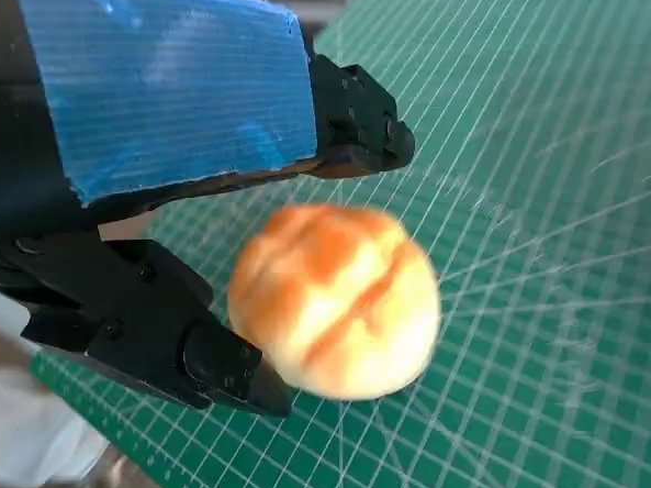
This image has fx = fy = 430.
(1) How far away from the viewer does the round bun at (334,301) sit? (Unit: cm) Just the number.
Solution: 14.1
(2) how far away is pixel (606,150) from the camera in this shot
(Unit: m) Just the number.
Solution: 0.199
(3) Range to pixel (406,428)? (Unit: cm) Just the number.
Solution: 15.2
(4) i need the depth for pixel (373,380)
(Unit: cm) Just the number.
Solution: 13.8
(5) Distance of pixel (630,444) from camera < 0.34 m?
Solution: yes
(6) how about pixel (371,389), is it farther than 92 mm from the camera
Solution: yes
